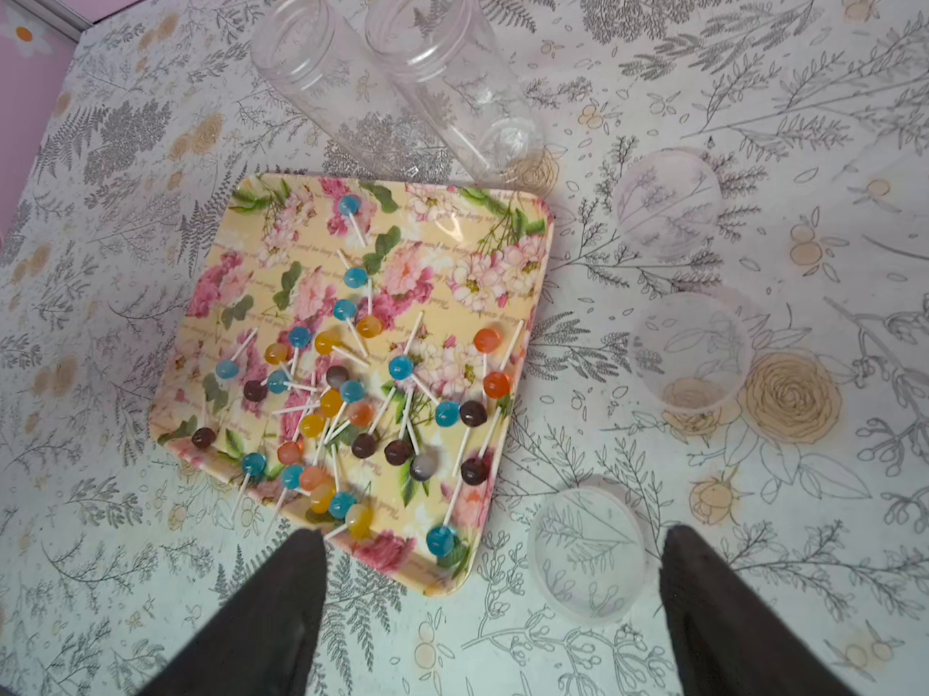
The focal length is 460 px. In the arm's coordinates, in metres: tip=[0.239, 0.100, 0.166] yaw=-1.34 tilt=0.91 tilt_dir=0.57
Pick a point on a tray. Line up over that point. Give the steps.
Tray: pixel (265, 233)
Where the gripper would land: (613, 521)
Gap right in the picture: about -0.269 m
Gap up in the picture: about 0.200 m
Picture right, in the arm's axes = (cos(yaw), sin(yaw)) = (cos(-1.34), sin(-1.34)) = (0.229, -0.973)
Picture up, in the arm's axes = (-sin(yaw), cos(yaw)) = (0.973, 0.229)
Move = gap right * picture right + gap up * picture up = -0.269 * (0.229, -0.973) + 0.200 * (0.973, 0.229) = (0.133, 0.308) m
Target = tip + move = (0.239, 0.100) + (0.133, 0.308) = (0.372, 0.408) m
Distance to move = sqrt(0.133^2 + 0.308^2) = 0.335 m
Lined up before the move (within 0.02 m)? 0.335 >= 0.02, so no
